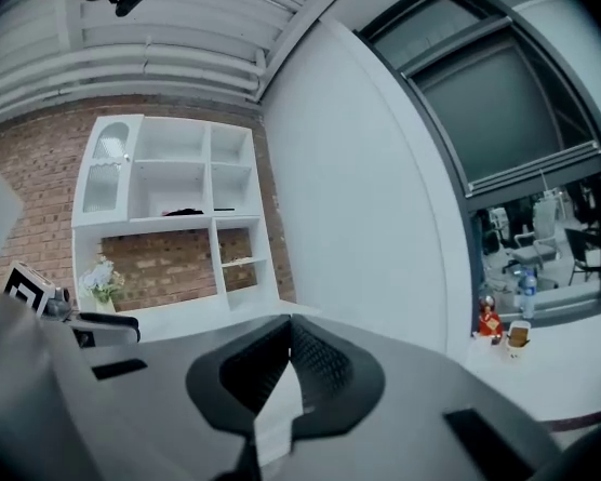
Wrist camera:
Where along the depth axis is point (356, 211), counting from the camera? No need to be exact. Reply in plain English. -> About 79 cm from the camera.
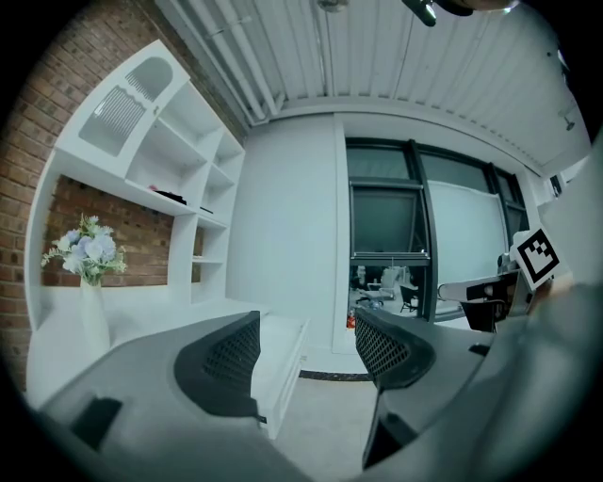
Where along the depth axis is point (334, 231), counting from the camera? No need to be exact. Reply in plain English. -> About 111 cm from the camera.
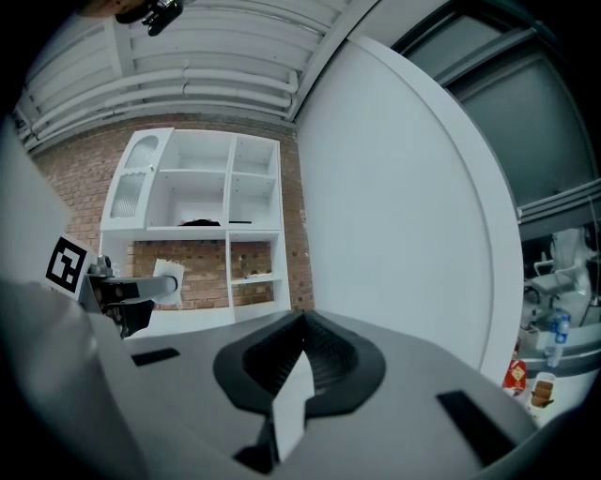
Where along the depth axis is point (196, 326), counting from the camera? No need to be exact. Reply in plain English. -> About 54 cm from the camera.
